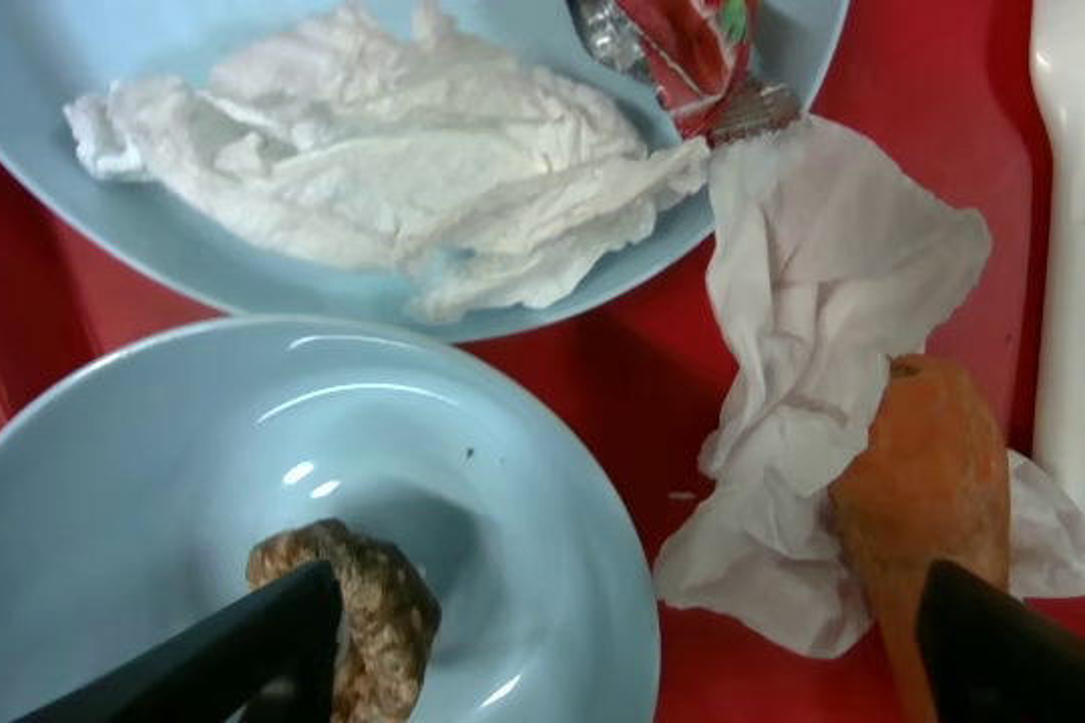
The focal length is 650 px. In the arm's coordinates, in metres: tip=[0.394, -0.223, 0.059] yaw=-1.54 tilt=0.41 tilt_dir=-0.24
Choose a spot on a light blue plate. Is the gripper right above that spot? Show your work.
Light blue plate: pixel (262, 424)
Spot straight below the gripper: (619, 554)
Error right in the picture ~ -0.075 m
Error up in the picture ~ 0.016 m
Picture right, in the arm's axes = (cos(yaw), sin(yaw)) = (cos(-1.54), sin(-1.54)) = (0.031, -1.000)
Picture up, in the arm's axes = (-sin(yaw), cos(yaw)) = (1.000, 0.031)
Move = error right * picture right + error up * picture up = -0.075 * (0.031, -1.000) + 0.016 * (1.000, 0.031) = (0.014, 0.075) m
New position = tip + move = (0.394, -0.223) + (0.014, 0.075) = (0.408, -0.148) m
Length of the move = sqrt(0.014**2 + 0.075**2) = 0.076 m
Lined up (within 0.02 m)? 0.076 >= 0.02, so no
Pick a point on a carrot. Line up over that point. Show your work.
Carrot: pixel (923, 489)
Spot straight below the gripper: (619, 554)
Error right in the picture ~ 0.062 m
Error up in the picture ~ 0.007 m
Picture right, in the arm's axes = (cos(yaw), sin(yaw)) = (cos(-1.54), sin(-1.54)) = (0.031, -1.000)
Picture up, in the arm's axes = (-sin(yaw), cos(yaw)) = (1.000, 0.031)
Move = error right * picture right + error up * picture up = 0.062 * (0.031, -1.000) + 0.007 * (1.000, 0.031) = (0.009, -0.062) m
New position = tip + move = (0.394, -0.223) + (0.009, -0.062) = (0.403, -0.285) m
Length of the move = sqrt(0.009**2 + (-0.062)**2) = 0.063 m
Lined up before the move (within 0.02 m)? 0.063 >= 0.02, so no
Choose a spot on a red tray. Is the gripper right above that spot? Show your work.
Red tray: pixel (627, 368)
Spot straight below the gripper: (619, 554)
Error right in the picture ~ 0.007 m
Error up in the picture ~ 0.029 m
Picture right, in the arm's axes = (cos(yaw), sin(yaw)) = (cos(-1.54), sin(-1.54)) = (0.031, -1.000)
Picture up, in the arm's axes = (-sin(yaw), cos(yaw)) = (1.000, 0.031)
Move = error right * picture right + error up * picture up = 0.007 * (0.031, -1.000) + 0.029 * (1.000, 0.031) = (0.029, -0.006) m
New position = tip + move = (0.394, -0.223) + (0.029, -0.006) = (0.423, -0.229) m
Length of the move = sqrt(0.029**2 + (-0.006)**2) = 0.030 m
Lined up (within 0.02 m)? 0.030 >= 0.02, so no
